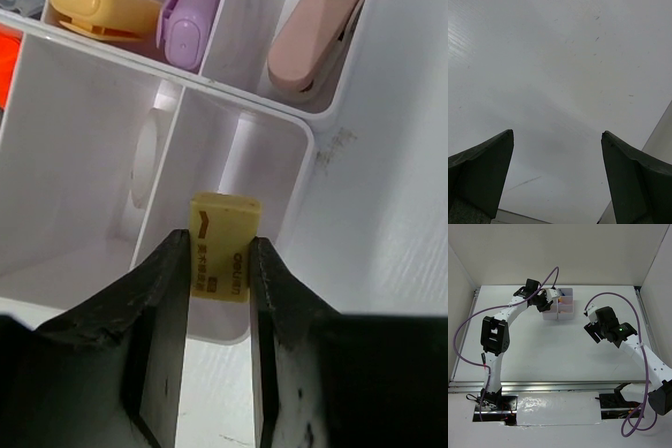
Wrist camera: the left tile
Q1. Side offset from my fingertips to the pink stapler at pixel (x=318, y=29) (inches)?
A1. 1.6 to the right

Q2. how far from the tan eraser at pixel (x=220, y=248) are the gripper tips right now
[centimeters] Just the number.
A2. 1.2

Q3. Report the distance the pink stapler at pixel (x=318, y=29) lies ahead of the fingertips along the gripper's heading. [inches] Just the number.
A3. 4.0

